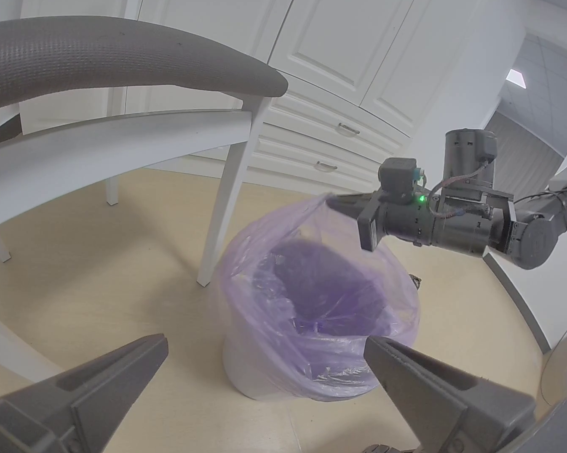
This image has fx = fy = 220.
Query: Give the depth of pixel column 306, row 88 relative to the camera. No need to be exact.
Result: 0.67 meters
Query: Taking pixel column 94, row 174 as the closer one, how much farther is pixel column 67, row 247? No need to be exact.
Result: 0.26 meters
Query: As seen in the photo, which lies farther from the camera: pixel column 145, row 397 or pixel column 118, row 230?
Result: pixel column 118, row 230
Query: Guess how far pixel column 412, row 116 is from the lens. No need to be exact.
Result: 0.87 meters
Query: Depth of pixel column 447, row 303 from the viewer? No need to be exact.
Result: 0.86 meters
